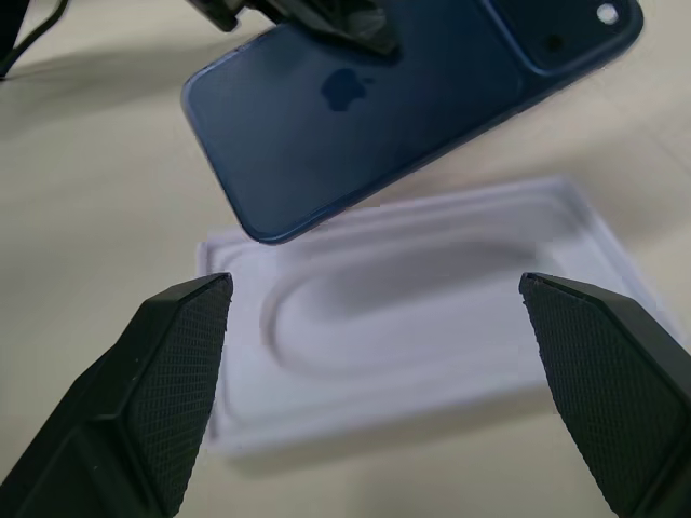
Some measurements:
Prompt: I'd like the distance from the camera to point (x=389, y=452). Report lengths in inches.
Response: The camera is 6 inches from point (x=389, y=452).

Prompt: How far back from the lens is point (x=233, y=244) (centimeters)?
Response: Close to 20 centimeters.

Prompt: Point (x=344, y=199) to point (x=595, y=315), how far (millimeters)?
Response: 97 millimeters or so.

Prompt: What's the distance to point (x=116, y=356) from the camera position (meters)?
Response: Looks like 0.06 meters.

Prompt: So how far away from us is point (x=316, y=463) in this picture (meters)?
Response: Roughly 0.15 meters.

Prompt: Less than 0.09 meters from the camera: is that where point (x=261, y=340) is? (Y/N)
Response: N

